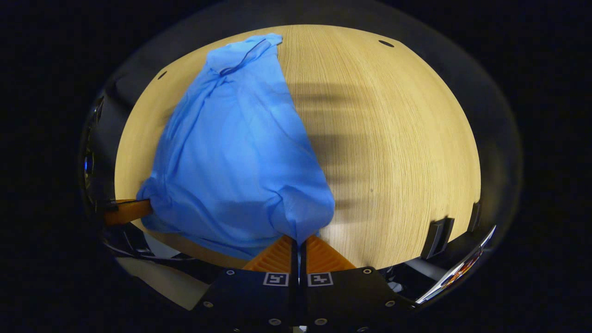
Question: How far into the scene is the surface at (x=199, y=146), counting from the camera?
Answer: Roughly 17.7 cm.

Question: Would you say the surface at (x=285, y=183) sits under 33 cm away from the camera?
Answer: Yes.

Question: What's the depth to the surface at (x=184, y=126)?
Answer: Looks like 17.8 cm.

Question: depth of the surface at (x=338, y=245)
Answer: I'd estimate 15.1 cm.

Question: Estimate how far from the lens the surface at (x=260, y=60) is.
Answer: It's about 20.0 cm away.

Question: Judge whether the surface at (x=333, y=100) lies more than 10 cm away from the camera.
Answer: Yes.

